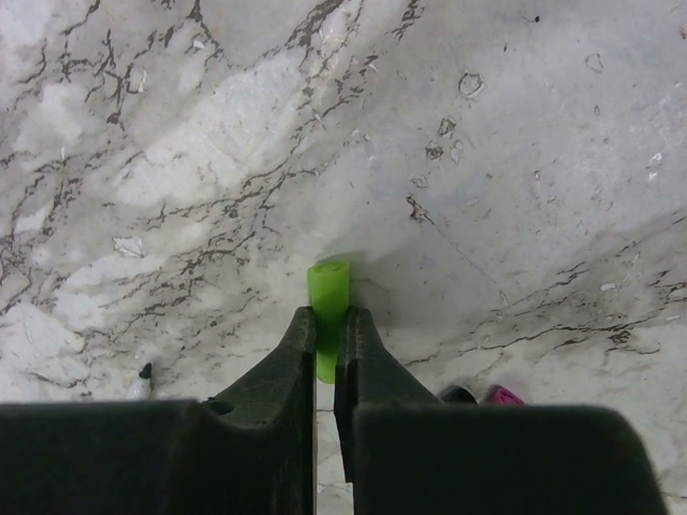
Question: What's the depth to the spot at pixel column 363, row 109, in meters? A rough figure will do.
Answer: I'd say 0.12 m.

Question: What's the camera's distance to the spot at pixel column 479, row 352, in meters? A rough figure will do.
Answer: Roughly 0.15 m.

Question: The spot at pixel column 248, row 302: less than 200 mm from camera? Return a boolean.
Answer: True

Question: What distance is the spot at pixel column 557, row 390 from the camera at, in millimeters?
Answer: I'd say 147 mm.

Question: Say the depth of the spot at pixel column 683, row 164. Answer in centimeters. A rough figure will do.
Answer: Depth: 11 cm.

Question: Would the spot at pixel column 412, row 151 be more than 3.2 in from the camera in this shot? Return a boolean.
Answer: True

